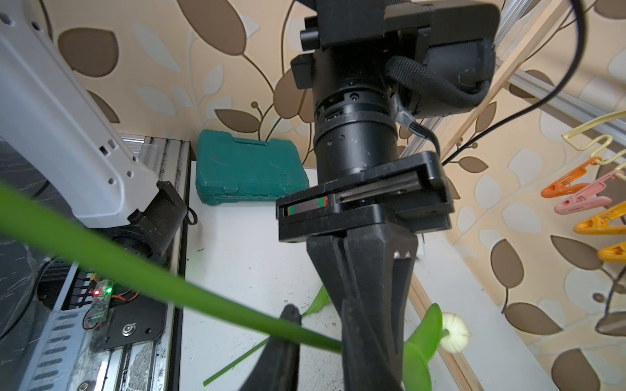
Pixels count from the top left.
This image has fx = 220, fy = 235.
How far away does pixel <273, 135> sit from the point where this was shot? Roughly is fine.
25 in or so.
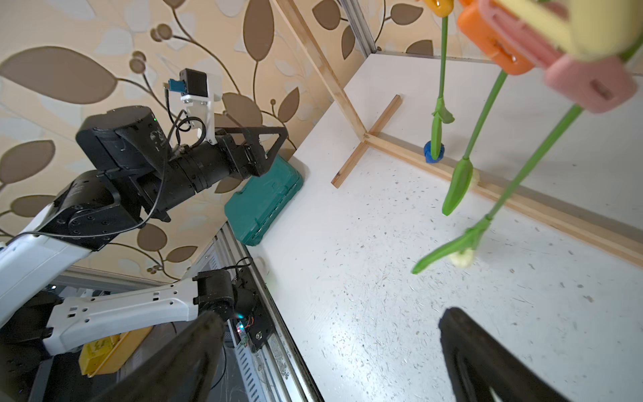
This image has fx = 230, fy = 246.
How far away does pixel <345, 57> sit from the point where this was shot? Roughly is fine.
30 in or so.
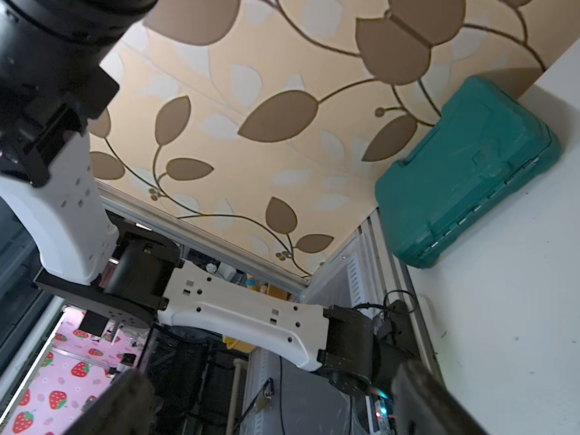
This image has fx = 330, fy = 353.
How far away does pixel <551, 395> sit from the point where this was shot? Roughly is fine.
13 in or so.
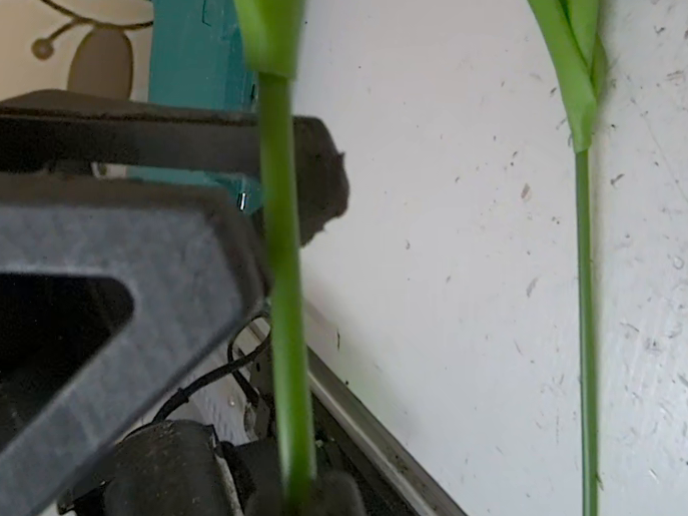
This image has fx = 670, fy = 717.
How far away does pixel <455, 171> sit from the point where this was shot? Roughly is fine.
13 in or so.
